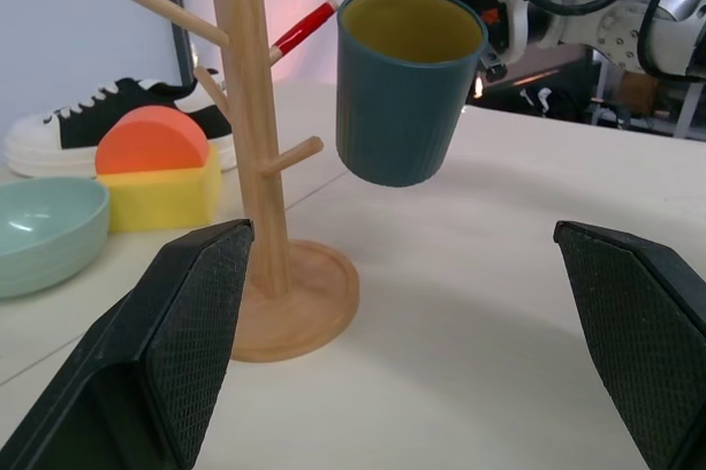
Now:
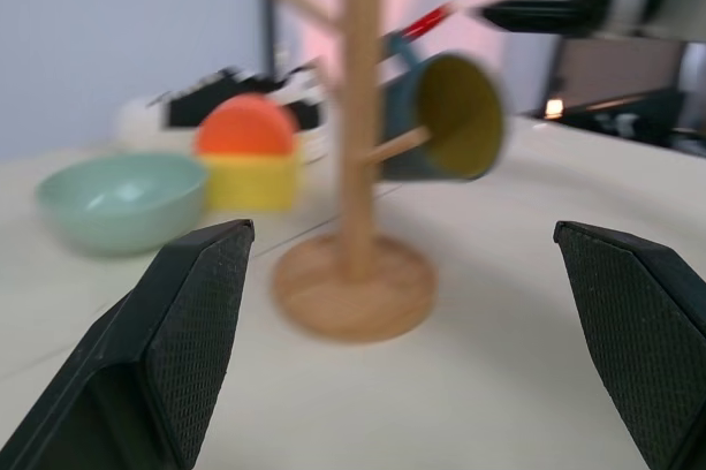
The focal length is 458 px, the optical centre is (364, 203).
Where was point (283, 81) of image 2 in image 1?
[188, 88]
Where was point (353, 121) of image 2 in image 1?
[248, 131]
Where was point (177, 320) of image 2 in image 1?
on the gripper
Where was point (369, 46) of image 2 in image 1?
[254, 52]
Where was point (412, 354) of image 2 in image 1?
[339, 362]
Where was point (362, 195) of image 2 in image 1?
[270, 205]
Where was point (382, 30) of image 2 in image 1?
[266, 34]
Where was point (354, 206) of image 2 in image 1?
[263, 218]
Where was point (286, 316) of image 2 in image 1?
hidden
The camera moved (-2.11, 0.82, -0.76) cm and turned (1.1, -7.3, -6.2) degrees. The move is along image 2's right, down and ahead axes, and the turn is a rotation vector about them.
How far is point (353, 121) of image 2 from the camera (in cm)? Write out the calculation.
In image 1: (248, 131)
Lens distortion: small
Without the rotation = (248, 131) rotated by (-1.1, 7.3, 6.2) degrees = (316, 133)
Parallax in x = 316 - 353 = -37 px
Pixels from centre = 316 - 364 = -48 px
Depth = (focal length * move right - pixels from centre * move ahead) / parallax = (458 * (-2.11) - (-48) * (-0.76)) / (-37) = (-966.38 - 36.48) / (-37) = -1002.86 / (-37) = 27.1 cm
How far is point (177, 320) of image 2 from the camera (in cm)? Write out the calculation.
In image 1: it moves with the camera, so can't triangulate
Estimated depth: about 6.5 cm
